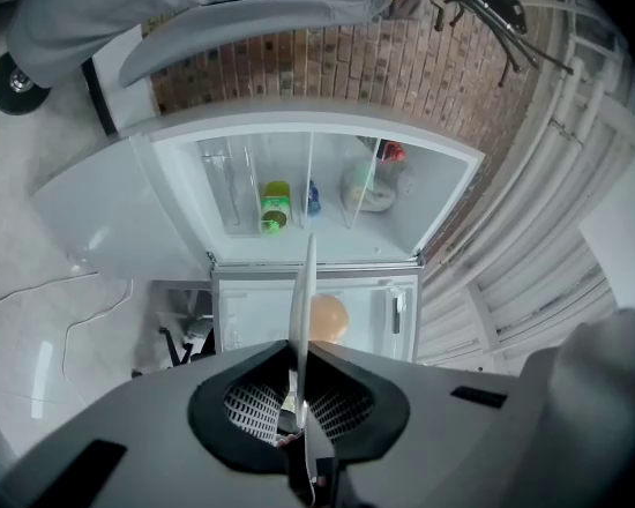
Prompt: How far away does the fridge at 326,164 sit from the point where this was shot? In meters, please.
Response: ~0.774 m

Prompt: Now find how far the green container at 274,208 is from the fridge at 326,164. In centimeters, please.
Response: ~36.6 cm

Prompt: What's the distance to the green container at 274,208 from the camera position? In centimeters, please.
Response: ~60.5 cm

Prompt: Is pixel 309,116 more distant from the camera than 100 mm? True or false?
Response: True

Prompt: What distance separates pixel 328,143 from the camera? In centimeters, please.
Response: ~69.6 cm

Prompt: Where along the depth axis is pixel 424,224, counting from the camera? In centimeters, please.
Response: ~59.0 cm

